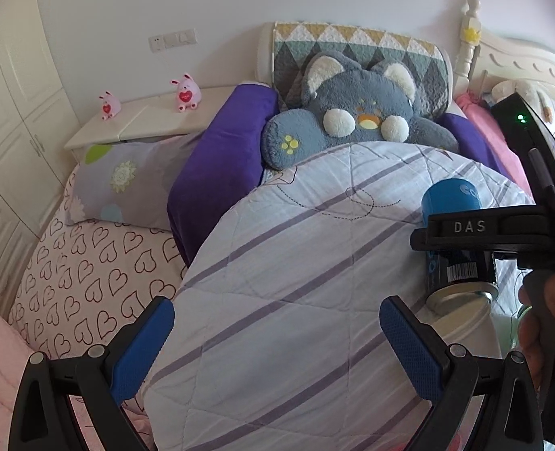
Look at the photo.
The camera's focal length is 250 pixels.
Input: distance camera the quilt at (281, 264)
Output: 20.6cm
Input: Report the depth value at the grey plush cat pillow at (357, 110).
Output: 66.6cm
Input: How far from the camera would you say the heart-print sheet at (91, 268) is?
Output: 69.3cm
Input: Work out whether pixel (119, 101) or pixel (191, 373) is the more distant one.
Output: pixel (119, 101)
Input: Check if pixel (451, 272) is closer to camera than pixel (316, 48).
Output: yes
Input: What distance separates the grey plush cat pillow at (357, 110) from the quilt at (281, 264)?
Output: 64.2cm
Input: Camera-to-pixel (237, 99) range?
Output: 70.8cm
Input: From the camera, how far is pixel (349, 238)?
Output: 21.8cm
